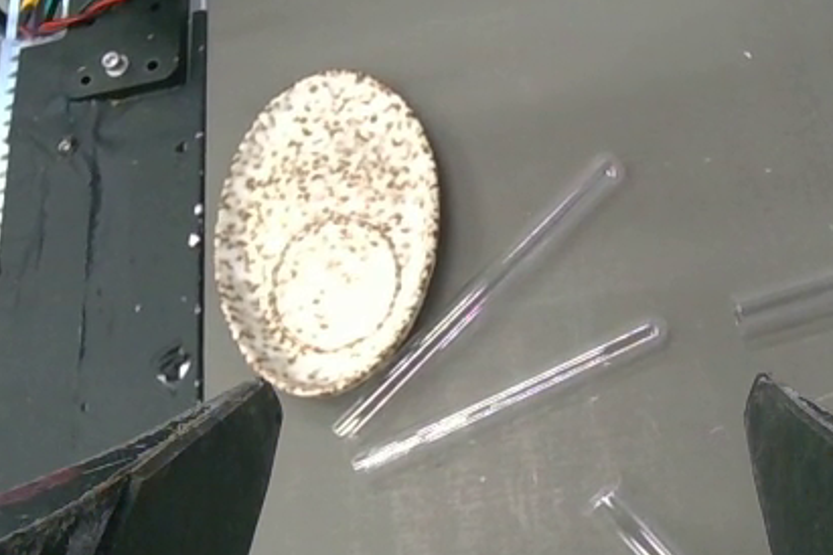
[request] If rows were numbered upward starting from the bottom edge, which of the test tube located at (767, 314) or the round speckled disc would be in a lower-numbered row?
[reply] The test tube
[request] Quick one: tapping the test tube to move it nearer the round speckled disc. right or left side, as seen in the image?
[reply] Right
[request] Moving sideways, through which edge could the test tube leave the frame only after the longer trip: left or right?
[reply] Left
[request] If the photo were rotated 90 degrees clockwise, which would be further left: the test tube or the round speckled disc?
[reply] The test tube
